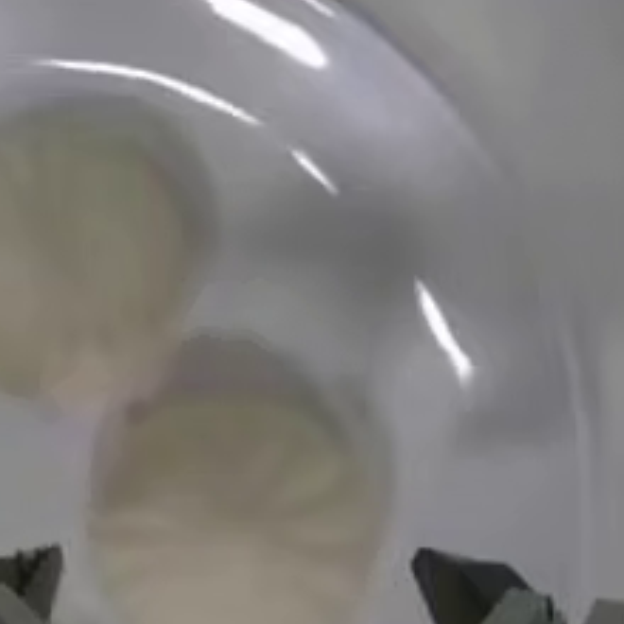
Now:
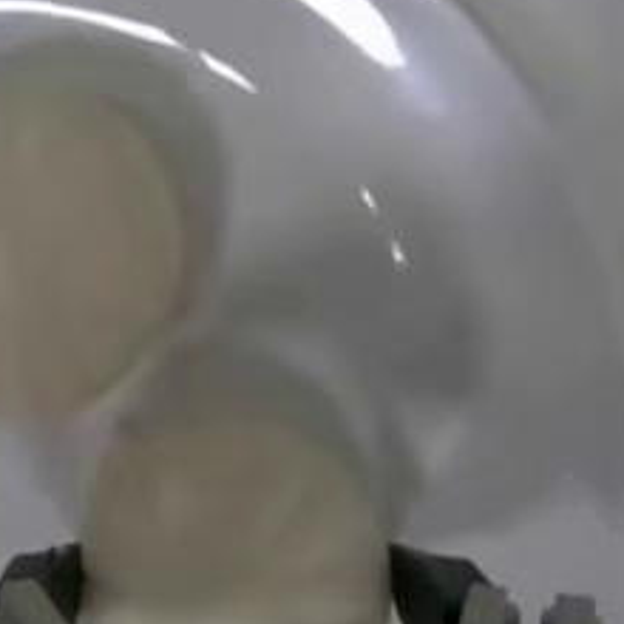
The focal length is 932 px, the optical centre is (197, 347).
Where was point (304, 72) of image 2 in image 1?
[276, 104]
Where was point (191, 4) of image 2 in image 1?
[185, 53]
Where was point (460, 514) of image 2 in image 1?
[437, 457]
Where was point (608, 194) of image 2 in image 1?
[532, 187]
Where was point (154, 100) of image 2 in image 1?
[157, 135]
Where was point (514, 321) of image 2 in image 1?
[464, 291]
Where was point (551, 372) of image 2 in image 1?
[498, 330]
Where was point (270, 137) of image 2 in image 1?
[253, 158]
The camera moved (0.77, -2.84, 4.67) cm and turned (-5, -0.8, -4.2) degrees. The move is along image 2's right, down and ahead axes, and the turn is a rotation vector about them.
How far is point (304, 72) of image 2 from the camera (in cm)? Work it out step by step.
Match in image 1: (276, 104)
Lens distortion: small
Corrected for the turn = (276, 104) rotated by (5, 0.8, 4.2) degrees = (313, 22)
Shift in y = 22 - 72 = -50 px
Pixels from centre = 22 - 347 = -325 px
Depth = (focal length · move down - pixels from centre · move ahead) / shift = (932 · (-2.84) - (-325) · 4.67) / (-50) = (-2646.88 - (-1517.75)) / (-50) = -1129.13 / (-50) = 22.6 cm
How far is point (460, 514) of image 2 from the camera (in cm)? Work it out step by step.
Match in image 1: (437, 457)
Lens distortion: small
Corrected for the turn = (437, 457) rotated by (5, 0.8, 4.2) degrees = (443, 393)
Shift in y = 393 - 514 = -121 px
Pixels from centre = 393 - 347 = 46 px
Depth = (focal length · move down - pixels from centre · move ahead) / shift = (932 · (-2.84) - 46 · 4.67) / (-121) = (-2646.88 - 214.82) / (-121) = -2861.7 / (-121) = 23.7 cm
